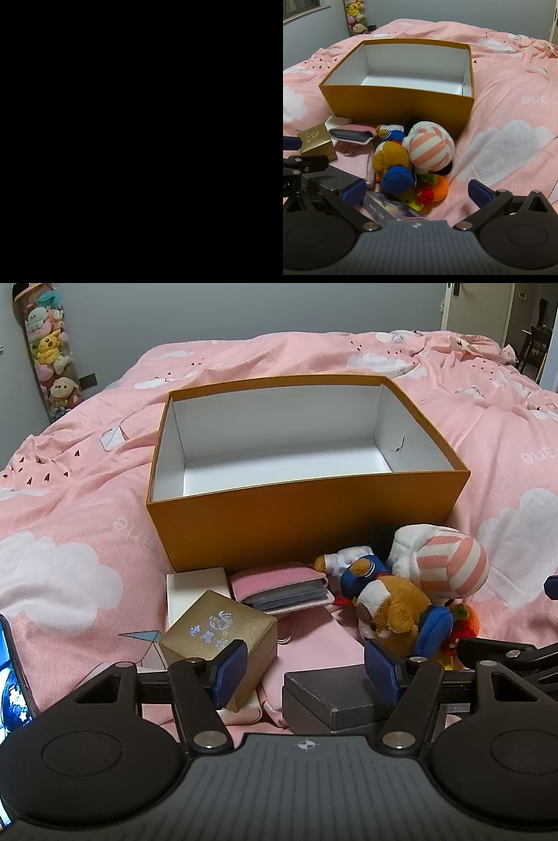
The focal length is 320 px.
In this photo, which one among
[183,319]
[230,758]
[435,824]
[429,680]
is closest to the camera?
[435,824]

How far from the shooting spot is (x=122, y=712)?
0.065 m

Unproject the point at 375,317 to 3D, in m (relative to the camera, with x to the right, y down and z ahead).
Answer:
(0.493, -1.367, 1.336)

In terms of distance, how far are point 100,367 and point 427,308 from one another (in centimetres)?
182.1

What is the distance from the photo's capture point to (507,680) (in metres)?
0.072

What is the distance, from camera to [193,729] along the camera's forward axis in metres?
0.065

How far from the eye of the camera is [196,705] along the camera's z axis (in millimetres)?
75

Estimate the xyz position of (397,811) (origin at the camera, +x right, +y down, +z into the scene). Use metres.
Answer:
(0.018, 0.041, 0.038)

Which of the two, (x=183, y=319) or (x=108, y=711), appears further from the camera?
(x=183, y=319)

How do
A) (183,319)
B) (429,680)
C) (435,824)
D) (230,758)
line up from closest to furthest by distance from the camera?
(435,824) → (230,758) → (429,680) → (183,319)

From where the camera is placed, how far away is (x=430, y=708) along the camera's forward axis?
0.223 feet

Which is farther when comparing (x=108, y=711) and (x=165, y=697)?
(x=165, y=697)

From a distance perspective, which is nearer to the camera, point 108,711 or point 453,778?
point 453,778

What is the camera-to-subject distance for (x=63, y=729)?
54mm

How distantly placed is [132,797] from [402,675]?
8.6 cm

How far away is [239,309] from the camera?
1.318 meters

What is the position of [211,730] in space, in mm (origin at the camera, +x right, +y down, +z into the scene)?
(-16, 38, 65)

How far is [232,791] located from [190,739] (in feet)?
0.063

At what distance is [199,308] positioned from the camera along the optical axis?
1.287 meters

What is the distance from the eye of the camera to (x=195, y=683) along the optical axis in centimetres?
8.7

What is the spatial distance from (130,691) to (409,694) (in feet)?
0.252
